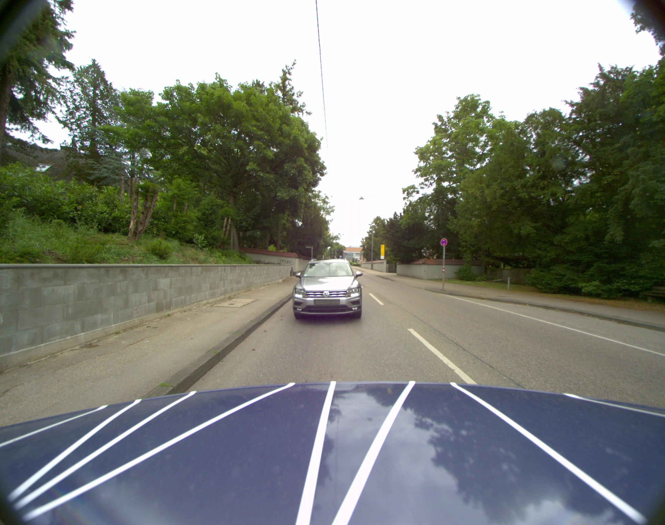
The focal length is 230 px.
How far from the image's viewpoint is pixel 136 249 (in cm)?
770

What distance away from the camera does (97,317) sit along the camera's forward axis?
3862mm

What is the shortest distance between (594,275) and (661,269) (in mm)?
1862

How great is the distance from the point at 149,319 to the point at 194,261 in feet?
16.7

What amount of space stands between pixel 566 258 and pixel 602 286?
2248 mm

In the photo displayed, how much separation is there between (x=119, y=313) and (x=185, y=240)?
673 centimetres

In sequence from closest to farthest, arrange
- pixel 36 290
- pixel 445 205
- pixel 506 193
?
pixel 36 290
pixel 506 193
pixel 445 205

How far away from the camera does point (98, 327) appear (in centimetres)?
387

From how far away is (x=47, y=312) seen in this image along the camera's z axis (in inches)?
125

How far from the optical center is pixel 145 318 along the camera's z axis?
4.86m

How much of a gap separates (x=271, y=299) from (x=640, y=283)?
15406 millimetres

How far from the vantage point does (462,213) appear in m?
13.2

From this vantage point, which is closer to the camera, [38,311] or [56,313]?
[38,311]

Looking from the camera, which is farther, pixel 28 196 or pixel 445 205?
pixel 445 205

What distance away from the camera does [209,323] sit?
571 cm

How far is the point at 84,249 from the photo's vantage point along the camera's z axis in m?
5.73

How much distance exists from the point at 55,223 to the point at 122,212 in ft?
6.52

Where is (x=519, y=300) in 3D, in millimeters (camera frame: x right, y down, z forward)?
(8595, 1616, 10781)

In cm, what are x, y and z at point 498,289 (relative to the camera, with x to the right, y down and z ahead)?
(1044, 156, 1482)

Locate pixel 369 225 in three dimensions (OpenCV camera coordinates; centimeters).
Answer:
(948, -1068, 6278)

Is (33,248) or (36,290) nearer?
(36,290)

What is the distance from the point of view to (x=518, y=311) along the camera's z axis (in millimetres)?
8506

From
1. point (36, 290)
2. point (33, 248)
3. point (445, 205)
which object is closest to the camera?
point (36, 290)
